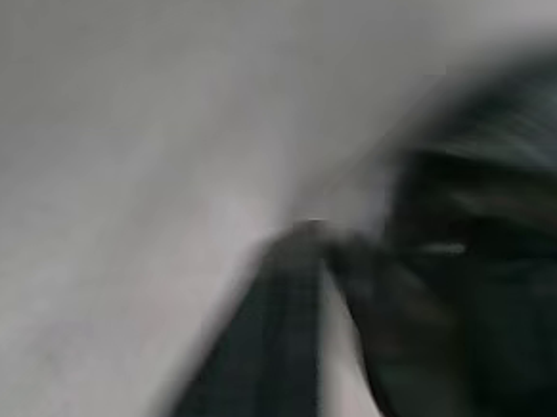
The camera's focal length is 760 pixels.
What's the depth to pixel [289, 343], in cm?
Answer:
7 cm
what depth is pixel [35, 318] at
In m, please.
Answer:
0.15 m
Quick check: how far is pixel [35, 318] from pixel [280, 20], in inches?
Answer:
3 in
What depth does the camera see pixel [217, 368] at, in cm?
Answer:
7 cm
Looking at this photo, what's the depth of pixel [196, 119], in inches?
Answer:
7 in
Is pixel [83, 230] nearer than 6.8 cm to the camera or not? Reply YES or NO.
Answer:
NO
